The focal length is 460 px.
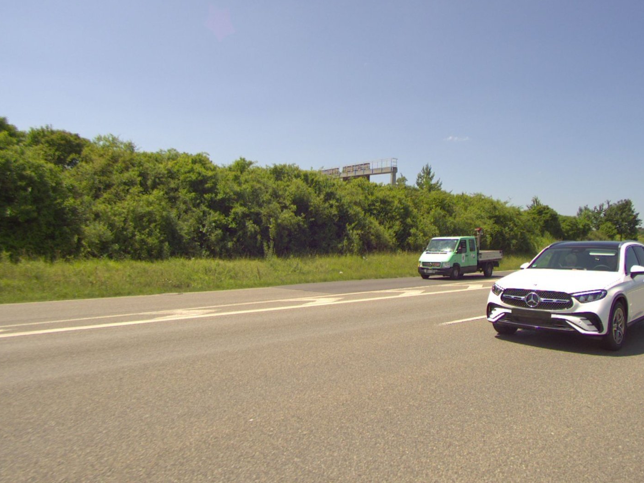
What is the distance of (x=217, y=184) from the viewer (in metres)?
25.2

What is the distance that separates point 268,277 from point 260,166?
33.1 feet

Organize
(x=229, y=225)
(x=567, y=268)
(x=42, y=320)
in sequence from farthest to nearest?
(x=229, y=225)
(x=42, y=320)
(x=567, y=268)

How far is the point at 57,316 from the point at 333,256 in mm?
18592

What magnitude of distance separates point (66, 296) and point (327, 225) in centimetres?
1847

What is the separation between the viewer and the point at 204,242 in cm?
2377

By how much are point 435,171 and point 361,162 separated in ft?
40.1

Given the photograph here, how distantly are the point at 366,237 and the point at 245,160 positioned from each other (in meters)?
9.69

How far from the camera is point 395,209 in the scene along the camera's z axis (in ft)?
115

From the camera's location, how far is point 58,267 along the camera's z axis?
16.5m

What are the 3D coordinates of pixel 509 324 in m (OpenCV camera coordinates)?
(3.28, 1.40, 8.05)

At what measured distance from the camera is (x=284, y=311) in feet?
34.4

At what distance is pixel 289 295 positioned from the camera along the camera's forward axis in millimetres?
13810

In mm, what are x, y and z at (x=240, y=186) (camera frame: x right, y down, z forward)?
(-4538, -2918, 25192)

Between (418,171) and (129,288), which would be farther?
(418,171)

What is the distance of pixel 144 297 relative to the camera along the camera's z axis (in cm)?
1318

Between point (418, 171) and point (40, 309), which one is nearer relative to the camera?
point (40, 309)

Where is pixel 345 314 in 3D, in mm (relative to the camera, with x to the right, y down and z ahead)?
(512, 1536, 9948)

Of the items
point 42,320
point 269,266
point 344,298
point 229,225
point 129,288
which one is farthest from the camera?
point 229,225

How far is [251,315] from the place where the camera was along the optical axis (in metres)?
9.82

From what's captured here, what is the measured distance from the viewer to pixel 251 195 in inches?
1005

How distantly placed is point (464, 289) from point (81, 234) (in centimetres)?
1552

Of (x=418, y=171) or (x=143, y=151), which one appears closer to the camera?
(x=143, y=151)
